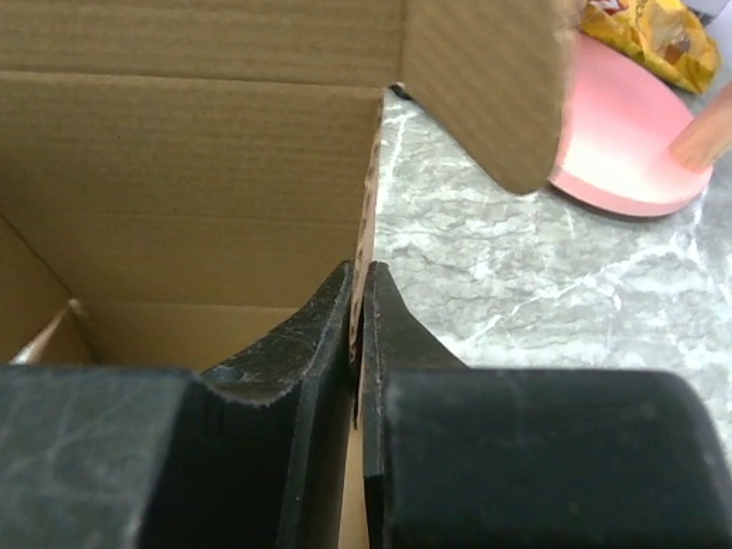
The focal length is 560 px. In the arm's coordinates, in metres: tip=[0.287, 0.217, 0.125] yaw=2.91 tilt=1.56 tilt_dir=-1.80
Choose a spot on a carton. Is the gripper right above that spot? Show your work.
Carton: pixel (161, 54)
Going straight down, the gripper lands at: (360, 276)
Gap right in the picture ≈ -0.049 m
Gap up in the picture ≈ 0.007 m
Picture right, in the arm's axes = (cos(yaw), sin(yaw)) = (cos(2.91), sin(2.91)) = (-0.973, 0.230)
Picture up, in the arm's axes = (-sin(yaw), cos(yaw)) = (-0.230, -0.973)
Move = gap right · picture right + gap up · picture up = -0.049 · (-0.973, 0.230) + 0.007 · (-0.230, -0.973) = (0.046, -0.018) m
New position = tip + move = (0.287, 0.217) + (0.046, -0.018) = (0.333, 0.199) m
Distance to move = √(0.046² + (-0.018)²) = 0.049 m
Lined up (within 0.02 m)? 0.049 ≥ 0.02, so no
